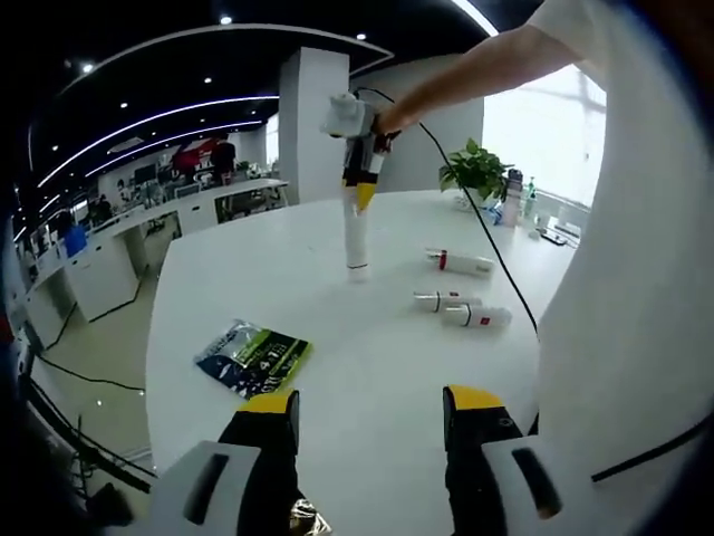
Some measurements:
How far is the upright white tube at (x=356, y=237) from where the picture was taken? 42.2 centimetres
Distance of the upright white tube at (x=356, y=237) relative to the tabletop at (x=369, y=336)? 18.3 centimetres
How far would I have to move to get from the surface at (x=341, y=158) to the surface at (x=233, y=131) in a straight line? 462.8 centimetres
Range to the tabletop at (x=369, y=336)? 33.9 centimetres
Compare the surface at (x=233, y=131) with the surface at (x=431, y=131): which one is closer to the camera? the surface at (x=431, y=131)
